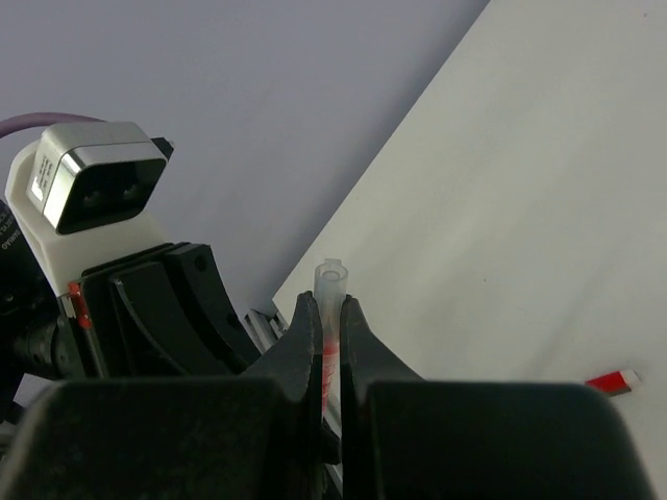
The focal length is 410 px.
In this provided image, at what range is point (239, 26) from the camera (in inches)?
20.71

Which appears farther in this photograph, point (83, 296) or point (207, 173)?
point (207, 173)

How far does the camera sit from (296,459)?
55 millimetres

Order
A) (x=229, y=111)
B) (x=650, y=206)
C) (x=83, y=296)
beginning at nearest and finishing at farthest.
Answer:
(x=83, y=296), (x=650, y=206), (x=229, y=111)

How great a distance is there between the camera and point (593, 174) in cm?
36.7

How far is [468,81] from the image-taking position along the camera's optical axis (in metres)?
0.56

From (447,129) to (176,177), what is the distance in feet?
1.24

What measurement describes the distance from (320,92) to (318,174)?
12.3cm

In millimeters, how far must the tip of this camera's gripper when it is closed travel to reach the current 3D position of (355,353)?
58

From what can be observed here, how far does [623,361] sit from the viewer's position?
28.3 centimetres

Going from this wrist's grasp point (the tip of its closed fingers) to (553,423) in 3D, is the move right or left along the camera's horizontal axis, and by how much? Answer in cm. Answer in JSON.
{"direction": "right", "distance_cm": 1.9}

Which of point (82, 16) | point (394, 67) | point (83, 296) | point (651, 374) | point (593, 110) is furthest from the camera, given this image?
point (394, 67)

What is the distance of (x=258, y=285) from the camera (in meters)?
0.68

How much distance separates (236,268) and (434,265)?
33.8 cm

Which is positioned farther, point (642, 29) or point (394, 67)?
point (394, 67)

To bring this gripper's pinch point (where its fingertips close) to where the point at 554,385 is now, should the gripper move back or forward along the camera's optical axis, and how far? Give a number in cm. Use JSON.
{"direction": "back", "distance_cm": 11.6}

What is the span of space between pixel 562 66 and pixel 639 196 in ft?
0.68

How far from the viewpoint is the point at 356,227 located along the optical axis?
1.926ft

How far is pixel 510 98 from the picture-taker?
49.0 cm

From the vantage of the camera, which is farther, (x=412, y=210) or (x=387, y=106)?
(x=387, y=106)

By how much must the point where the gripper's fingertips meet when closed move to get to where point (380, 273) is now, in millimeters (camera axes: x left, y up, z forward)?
(-55, -4, 356)

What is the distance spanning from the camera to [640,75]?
0.38 metres

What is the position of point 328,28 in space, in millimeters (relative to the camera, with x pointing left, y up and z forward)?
(13, 319, 573)

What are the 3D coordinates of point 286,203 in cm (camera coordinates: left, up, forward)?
(8.2, 8.1, 64.8)

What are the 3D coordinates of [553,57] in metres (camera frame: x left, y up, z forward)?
(-0.252, 0.229, 0.470)

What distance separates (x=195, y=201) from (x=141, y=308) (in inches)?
17.80

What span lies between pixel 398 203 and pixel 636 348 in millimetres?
323
